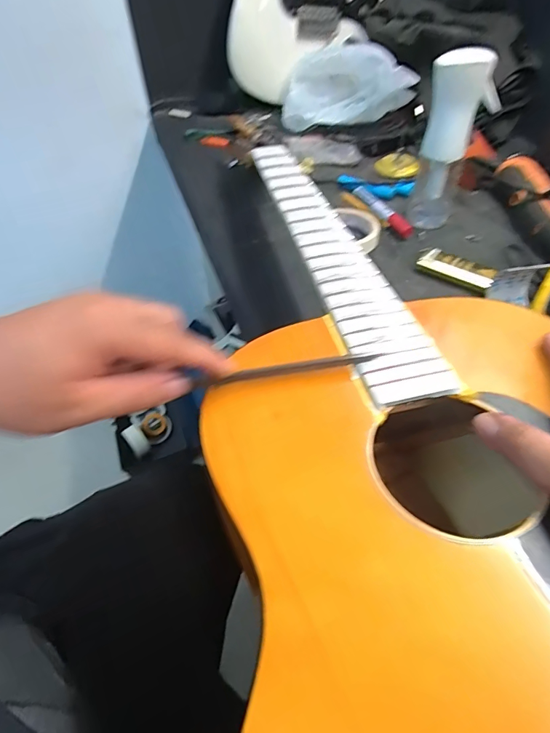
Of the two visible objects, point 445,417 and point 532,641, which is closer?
point 532,641

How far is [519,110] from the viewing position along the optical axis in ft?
2.388

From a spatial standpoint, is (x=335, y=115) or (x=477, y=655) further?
(x=335, y=115)

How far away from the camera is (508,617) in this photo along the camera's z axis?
18.7 cm

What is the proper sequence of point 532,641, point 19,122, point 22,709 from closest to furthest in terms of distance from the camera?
point 532,641, point 22,709, point 19,122

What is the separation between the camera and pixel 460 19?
703 millimetres

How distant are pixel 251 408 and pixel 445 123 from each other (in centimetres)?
43.7

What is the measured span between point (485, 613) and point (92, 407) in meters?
0.218

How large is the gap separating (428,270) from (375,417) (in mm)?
311

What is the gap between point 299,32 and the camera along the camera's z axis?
2.628 ft

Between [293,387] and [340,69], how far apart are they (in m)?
0.741

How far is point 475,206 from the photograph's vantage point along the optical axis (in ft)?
2.009

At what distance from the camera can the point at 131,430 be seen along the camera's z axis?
1230 mm

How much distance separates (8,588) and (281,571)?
39.6cm

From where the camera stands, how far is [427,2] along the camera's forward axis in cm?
73.0

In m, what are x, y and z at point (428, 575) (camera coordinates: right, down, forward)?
(0.074, 0.100, 0.203)

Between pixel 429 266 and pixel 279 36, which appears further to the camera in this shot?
pixel 279 36

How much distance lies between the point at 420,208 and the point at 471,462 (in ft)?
1.292

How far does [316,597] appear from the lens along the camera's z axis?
0.667 ft

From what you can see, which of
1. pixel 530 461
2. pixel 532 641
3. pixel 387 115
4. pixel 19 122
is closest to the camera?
pixel 532 641

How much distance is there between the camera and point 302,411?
0.883ft

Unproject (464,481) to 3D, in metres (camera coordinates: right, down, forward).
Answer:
(0.152, 0.092, 0.340)

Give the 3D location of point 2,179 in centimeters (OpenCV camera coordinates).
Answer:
(-83.3, -57.3, 129.8)
